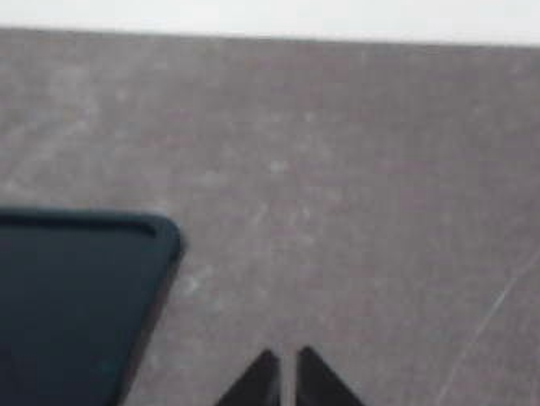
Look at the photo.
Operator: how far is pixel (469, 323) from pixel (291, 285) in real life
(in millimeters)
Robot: 87mm
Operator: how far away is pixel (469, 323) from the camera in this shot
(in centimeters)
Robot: 33.7cm
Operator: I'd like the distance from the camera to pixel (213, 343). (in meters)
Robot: 0.325m
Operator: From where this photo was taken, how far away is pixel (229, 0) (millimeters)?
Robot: 694mm
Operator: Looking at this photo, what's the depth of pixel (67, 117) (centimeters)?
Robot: 54.0cm
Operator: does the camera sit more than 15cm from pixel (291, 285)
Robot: yes
